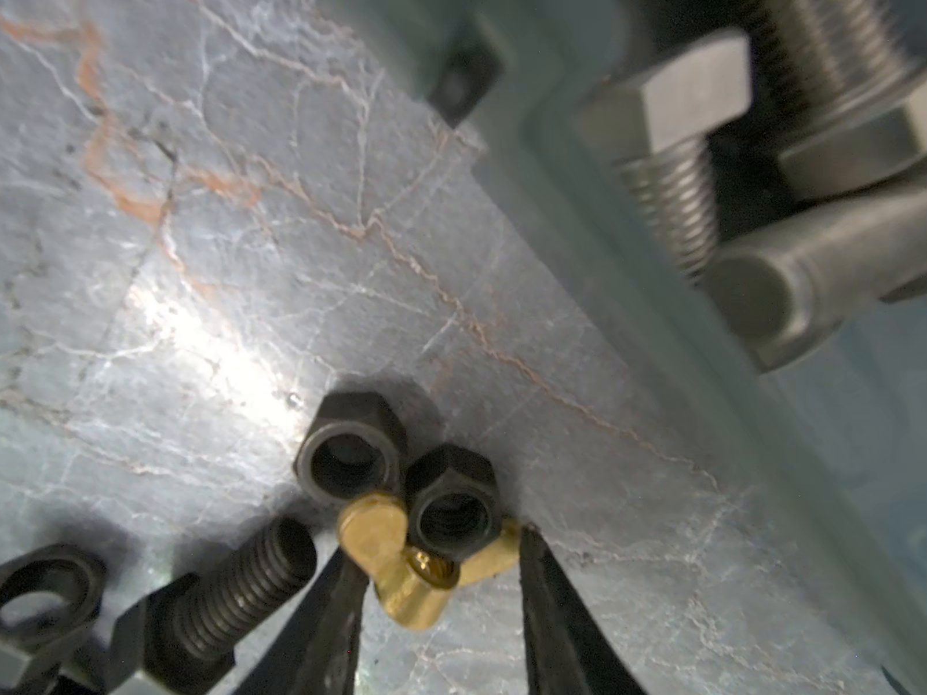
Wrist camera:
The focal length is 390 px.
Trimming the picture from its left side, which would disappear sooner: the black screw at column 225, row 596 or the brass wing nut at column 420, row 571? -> the black screw
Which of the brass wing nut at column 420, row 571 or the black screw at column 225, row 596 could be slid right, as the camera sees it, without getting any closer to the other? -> the brass wing nut
